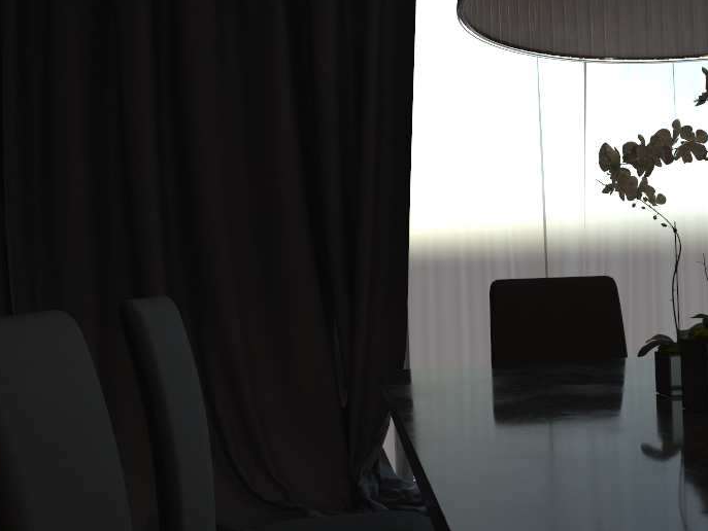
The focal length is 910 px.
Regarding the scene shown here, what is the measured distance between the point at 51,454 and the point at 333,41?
309 cm

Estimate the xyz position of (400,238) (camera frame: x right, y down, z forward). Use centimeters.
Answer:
(20, -12, 392)

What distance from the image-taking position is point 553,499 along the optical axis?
35.7 inches

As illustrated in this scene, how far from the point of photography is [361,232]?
385cm

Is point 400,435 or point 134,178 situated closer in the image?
point 400,435

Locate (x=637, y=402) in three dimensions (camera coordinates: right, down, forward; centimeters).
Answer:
(48, 23, 149)

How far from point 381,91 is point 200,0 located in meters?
0.81

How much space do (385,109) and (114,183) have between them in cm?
114

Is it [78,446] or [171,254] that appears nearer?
[78,446]

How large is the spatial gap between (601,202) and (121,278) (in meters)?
2.14

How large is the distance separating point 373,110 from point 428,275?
78cm

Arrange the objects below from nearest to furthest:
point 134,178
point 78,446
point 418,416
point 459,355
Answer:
point 78,446, point 418,416, point 134,178, point 459,355

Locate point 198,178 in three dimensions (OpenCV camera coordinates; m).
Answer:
(-0.61, -0.35, 3.76)

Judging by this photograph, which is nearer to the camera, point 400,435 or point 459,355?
point 400,435

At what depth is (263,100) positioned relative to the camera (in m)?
3.82

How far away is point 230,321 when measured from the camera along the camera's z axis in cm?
376

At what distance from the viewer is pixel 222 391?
3781mm

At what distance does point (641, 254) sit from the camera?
4207 mm

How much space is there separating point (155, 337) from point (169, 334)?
112 millimetres

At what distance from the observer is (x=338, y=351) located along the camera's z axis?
4.00 m

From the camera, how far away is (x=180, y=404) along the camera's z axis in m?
1.64

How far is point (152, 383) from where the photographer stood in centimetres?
155

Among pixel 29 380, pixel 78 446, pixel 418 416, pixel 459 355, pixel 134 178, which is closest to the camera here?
pixel 29 380
